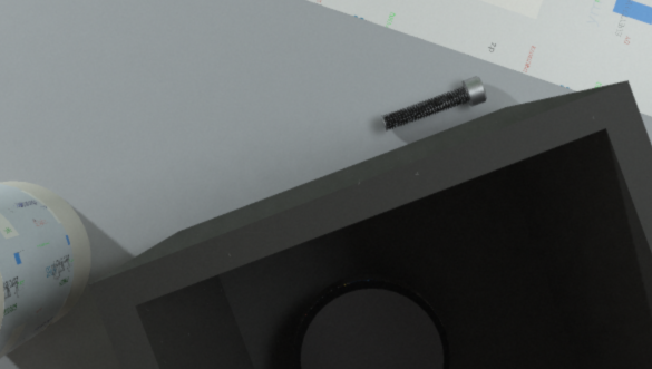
Can you measure the bolt at x=438, y=104 to the point at x=409, y=332, in cm? A rough figure will do.
13 centimeters

Can you measure the point at x=595, y=80 to the point at x=262, y=16, in cm? A rough figure will do.
19 centimeters

Can you measure the point at x=525, y=20 to the point at x=378, y=239, in cm? A rough figure will do.
15 centimeters

